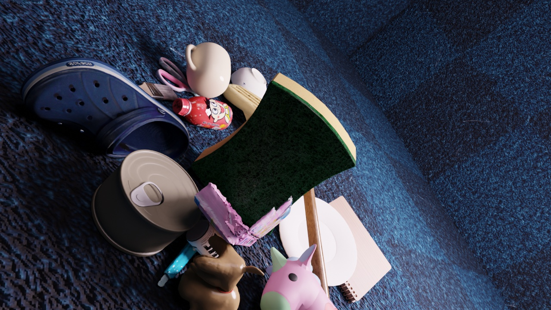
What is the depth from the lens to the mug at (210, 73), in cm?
87.3
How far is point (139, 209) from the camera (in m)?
0.50
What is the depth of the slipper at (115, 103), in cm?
57.3
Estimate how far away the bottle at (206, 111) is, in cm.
81.6
